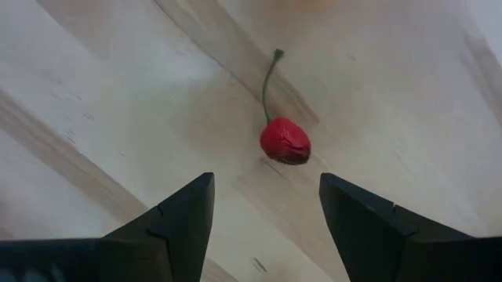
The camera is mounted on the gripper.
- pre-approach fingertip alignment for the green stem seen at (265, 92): Left: 0.3 cm, up: 3.5 cm.
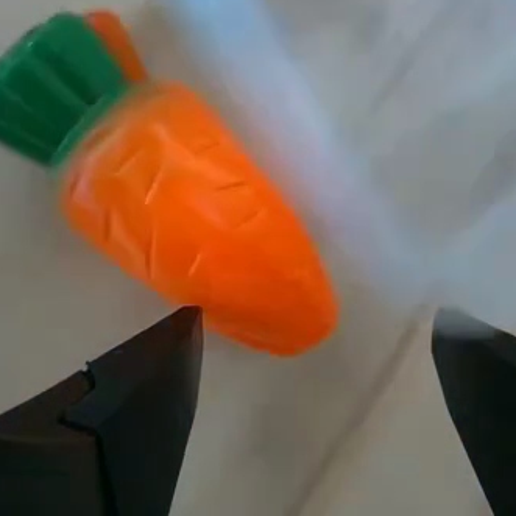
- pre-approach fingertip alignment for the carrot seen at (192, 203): Left: 2.9 cm, up: 2.3 cm.
